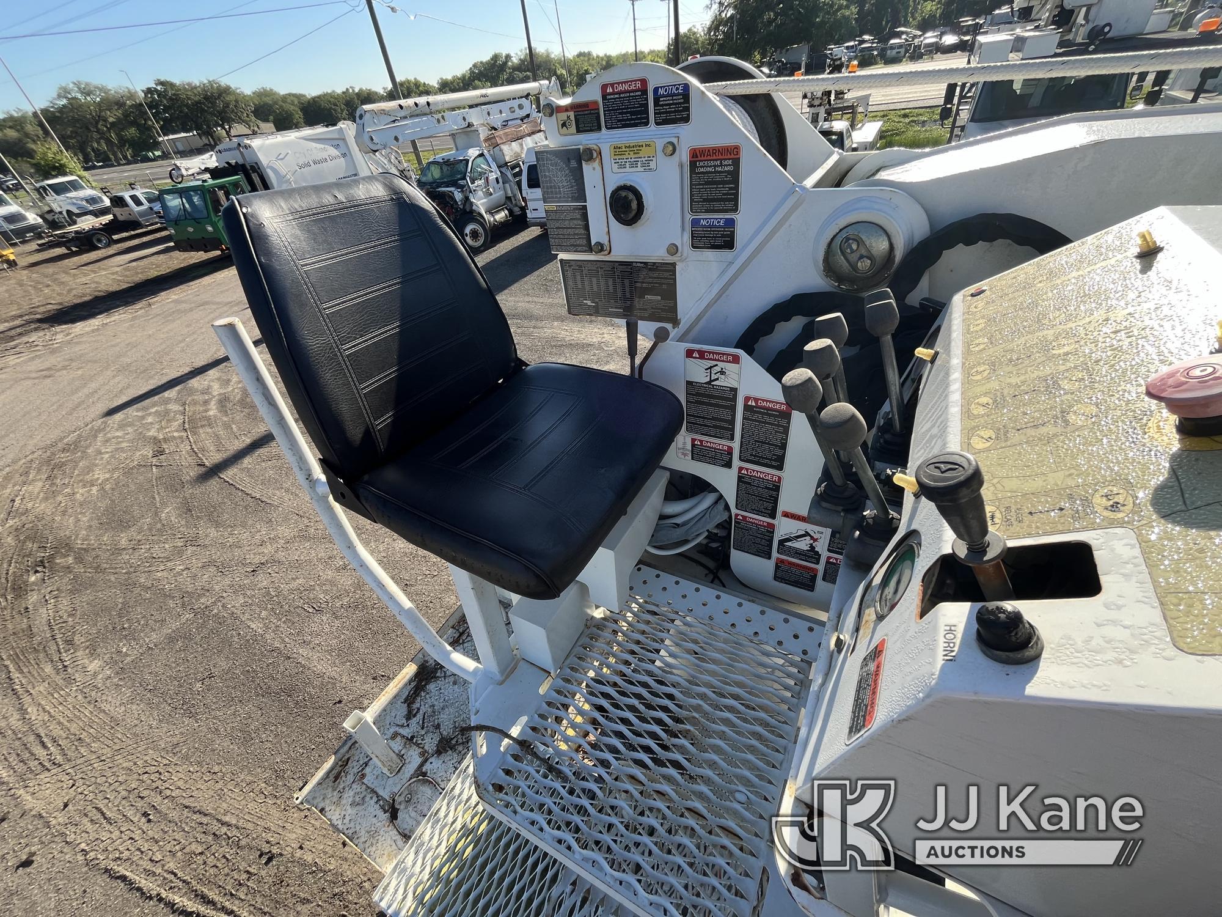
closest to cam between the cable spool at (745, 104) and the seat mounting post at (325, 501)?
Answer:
the seat mounting post
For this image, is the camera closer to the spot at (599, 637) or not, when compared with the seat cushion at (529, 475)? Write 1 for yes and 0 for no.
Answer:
0
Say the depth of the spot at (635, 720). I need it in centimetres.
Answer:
approximately 95.7 cm
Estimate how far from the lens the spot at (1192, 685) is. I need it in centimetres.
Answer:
approximately 41.0 cm
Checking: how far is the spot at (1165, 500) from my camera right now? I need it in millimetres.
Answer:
approximately 478 mm
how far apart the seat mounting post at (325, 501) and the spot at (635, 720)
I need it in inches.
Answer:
approximately 22.3 in
